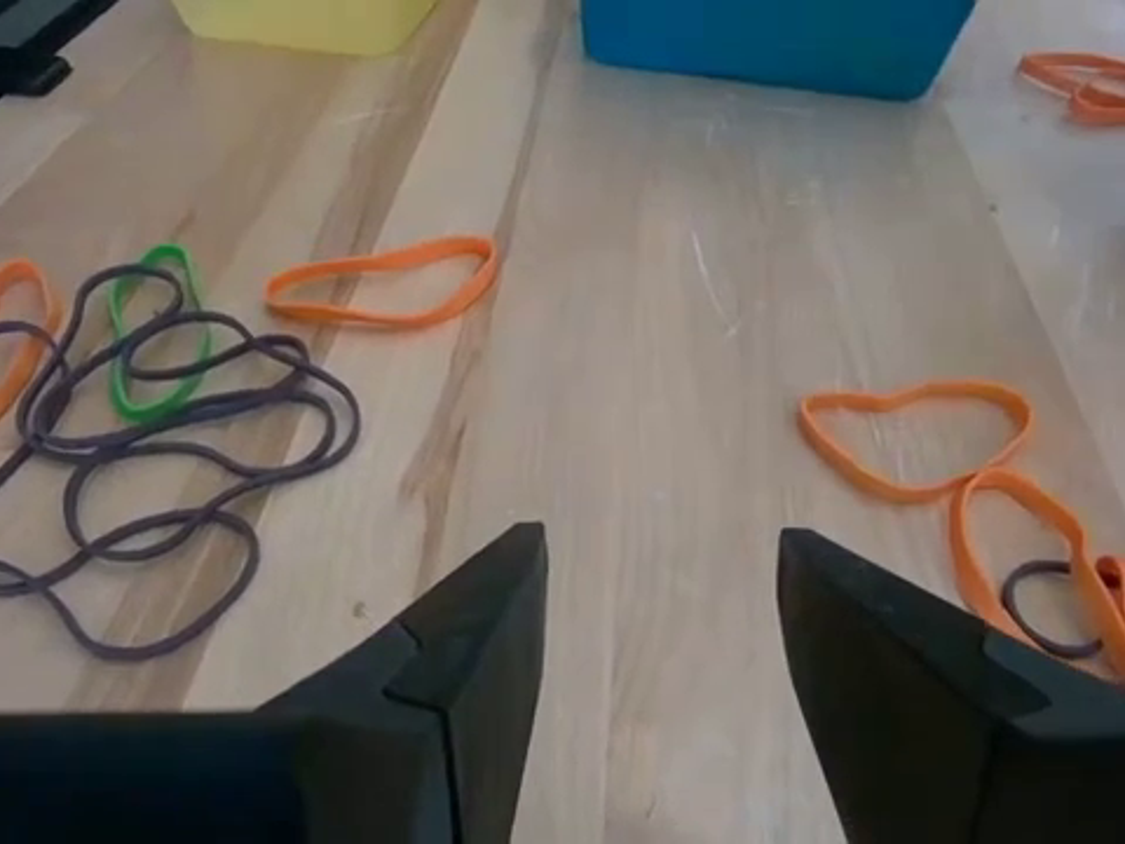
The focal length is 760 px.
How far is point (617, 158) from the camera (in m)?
0.314
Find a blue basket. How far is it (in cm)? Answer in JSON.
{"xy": [863, 48], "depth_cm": 34.1}
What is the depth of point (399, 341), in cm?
24.0
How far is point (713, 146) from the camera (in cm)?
32.4
